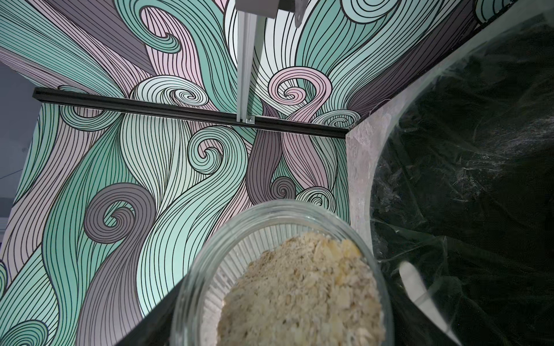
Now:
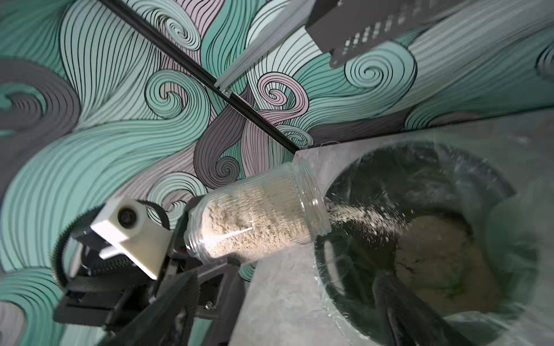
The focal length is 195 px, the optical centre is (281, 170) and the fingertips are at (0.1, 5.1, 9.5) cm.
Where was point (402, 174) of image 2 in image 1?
[498, 105]
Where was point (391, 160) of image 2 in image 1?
[462, 96]
